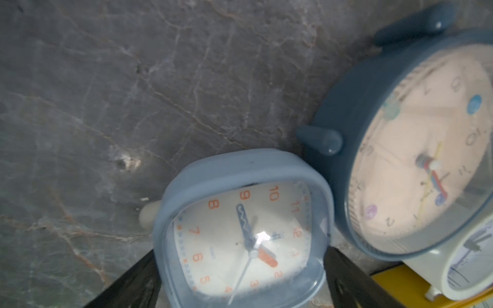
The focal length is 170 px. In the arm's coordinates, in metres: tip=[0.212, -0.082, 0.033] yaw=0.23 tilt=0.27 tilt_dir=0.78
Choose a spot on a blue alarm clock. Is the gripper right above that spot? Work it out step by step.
Blue alarm clock: at (396, 138)
Where the gripper would land: (245, 253)
Offset right in the image ≈ 0.077 m
Offset up in the image ≈ 0.058 m
Image right, in the arm's axes = (cos(yaw), sin(yaw)) = (cos(0.23), sin(0.23)) = (0.974, 0.228)
Image up, in the arm's axes = (-sin(yaw), cos(yaw)) = (-0.228, 0.974)
Move = offset right × image right + offset up × image up = 0.077 × (0.974, 0.228) + 0.058 × (-0.228, 0.974) = (0.062, 0.074) m
Goal = tip + move = (0.212, -0.082) + (0.062, 0.074) = (0.274, -0.008) m
Length of the move = √(0.062² + 0.074²) = 0.097 m
Lined up (within 0.02 m)? 0.097 ≥ 0.02, so no
